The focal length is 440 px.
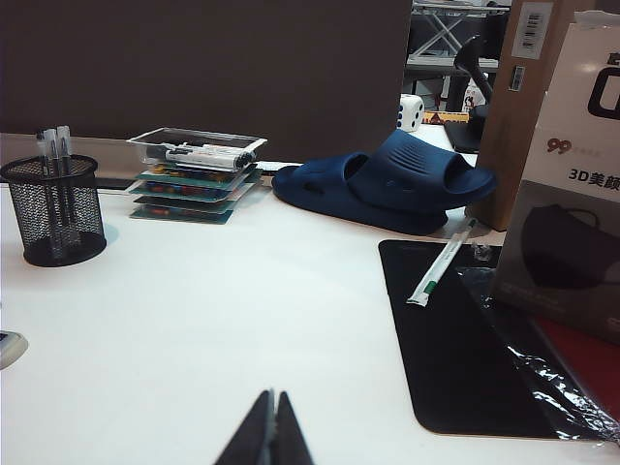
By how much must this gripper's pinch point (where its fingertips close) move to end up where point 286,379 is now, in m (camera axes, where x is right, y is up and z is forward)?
(-0.013, -0.075, 0.239)

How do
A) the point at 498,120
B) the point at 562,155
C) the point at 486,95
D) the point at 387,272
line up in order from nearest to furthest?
the point at 562,155 < the point at 387,272 < the point at 498,120 < the point at 486,95

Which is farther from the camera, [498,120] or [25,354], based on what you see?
[498,120]

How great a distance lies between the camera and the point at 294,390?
0.324 m

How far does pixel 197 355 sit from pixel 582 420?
0.287 m

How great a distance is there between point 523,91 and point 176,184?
1.510ft

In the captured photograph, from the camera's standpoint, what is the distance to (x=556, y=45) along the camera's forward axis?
0.500m

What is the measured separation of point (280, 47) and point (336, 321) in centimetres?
48.4

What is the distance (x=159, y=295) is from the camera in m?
0.428

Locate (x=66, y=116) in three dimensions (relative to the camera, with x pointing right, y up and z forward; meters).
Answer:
(-0.430, 0.197, 0.764)

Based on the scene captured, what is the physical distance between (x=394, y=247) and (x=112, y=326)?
32.1cm

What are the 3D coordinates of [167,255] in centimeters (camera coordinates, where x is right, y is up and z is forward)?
(-16.9, -2.8, 50.2)

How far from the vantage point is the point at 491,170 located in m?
0.598

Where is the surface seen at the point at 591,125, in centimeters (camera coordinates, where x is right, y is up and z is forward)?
(21.2, 8.1, 34.0)

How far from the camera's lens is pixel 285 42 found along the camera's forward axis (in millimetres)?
698

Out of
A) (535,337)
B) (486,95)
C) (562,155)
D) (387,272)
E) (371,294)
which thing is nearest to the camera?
(562,155)

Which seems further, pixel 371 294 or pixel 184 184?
pixel 184 184

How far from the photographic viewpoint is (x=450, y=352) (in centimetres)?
36.8

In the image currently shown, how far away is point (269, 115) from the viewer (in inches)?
29.50

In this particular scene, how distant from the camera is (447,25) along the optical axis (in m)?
3.519

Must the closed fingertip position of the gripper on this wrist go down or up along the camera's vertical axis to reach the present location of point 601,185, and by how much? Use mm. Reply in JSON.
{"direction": "up", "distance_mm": 73}

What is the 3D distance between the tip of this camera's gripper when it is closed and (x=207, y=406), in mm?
238

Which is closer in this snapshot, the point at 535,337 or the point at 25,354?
the point at 25,354

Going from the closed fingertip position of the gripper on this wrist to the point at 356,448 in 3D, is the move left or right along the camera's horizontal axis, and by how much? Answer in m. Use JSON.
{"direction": "right", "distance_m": 0.035}

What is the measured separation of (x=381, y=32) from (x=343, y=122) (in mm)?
149

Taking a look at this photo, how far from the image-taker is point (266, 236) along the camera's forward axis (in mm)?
556

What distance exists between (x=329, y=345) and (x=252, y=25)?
53.4 centimetres
